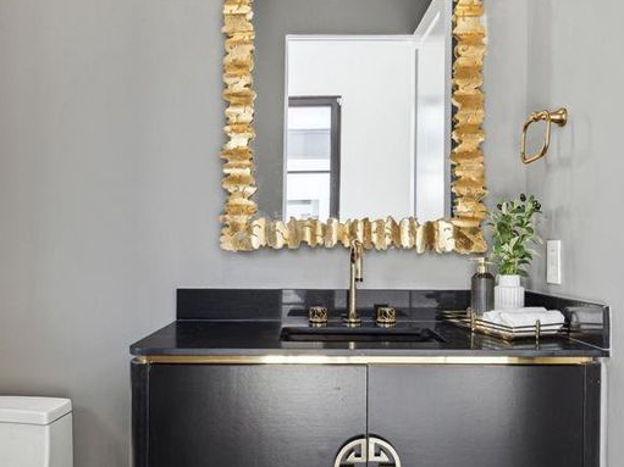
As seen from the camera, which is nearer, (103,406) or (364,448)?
(364,448)

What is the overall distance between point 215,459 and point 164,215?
84 centimetres

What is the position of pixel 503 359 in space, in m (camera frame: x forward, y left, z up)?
(1.43, -0.44, -0.29)

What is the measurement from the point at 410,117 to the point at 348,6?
0.40 metres

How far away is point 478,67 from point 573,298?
782 millimetres

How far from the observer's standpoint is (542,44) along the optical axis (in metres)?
1.86

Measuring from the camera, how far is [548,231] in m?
1.77

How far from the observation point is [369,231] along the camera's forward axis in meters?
1.97

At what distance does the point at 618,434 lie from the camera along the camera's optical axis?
141 centimetres

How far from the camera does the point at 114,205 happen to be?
199 cm

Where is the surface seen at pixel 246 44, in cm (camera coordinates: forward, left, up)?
(196, 20, 59)

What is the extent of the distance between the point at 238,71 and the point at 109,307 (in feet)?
2.77

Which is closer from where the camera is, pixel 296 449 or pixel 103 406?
pixel 296 449

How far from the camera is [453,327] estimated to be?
1845 mm

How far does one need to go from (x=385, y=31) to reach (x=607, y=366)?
3.85ft

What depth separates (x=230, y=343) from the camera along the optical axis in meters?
1.52

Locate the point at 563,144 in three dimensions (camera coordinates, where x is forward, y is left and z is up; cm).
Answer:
(167, -67, 24)

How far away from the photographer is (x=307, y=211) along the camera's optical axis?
1.98 meters

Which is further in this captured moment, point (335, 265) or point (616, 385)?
point (335, 265)

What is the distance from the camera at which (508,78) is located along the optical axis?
200 centimetres

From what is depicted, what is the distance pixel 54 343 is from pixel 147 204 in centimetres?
52
